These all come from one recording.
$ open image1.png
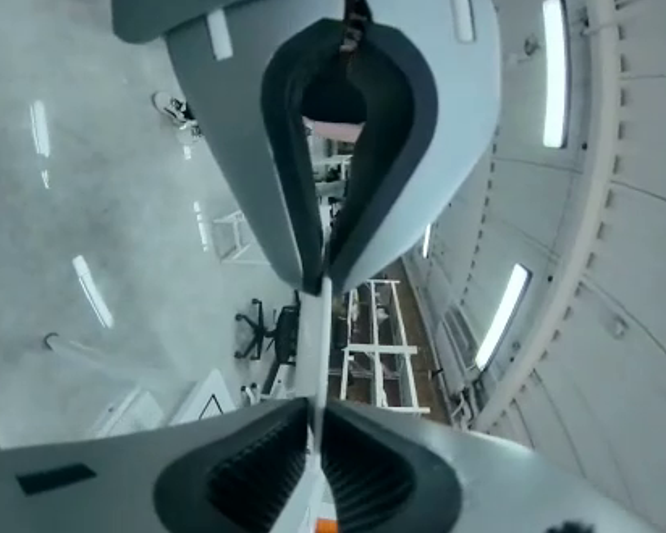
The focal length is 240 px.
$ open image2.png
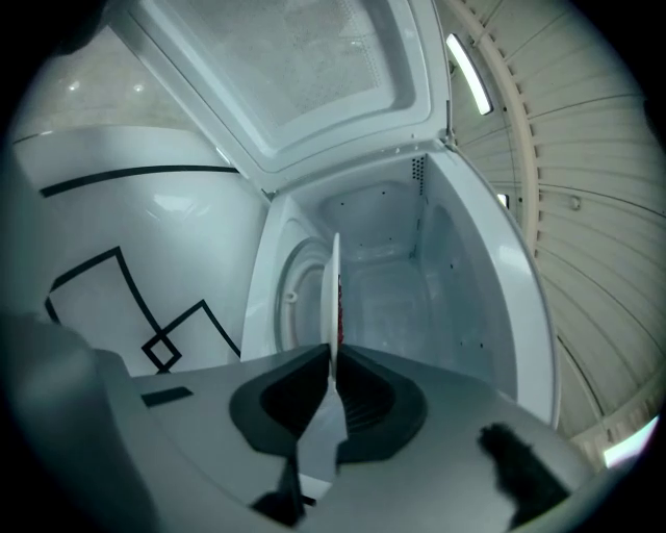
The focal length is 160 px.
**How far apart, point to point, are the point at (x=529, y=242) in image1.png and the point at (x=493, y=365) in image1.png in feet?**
5.0 feet

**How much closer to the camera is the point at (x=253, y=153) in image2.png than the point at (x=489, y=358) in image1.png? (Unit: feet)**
6.7 feet

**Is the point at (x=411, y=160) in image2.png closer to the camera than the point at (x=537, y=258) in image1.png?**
Yes

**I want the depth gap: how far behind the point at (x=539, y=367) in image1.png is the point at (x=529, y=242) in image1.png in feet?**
1.1 feet

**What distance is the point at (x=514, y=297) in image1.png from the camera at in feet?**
6.1 feet

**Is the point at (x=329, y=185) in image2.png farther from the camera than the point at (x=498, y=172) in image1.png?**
No

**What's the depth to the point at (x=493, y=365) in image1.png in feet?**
8.6 feet

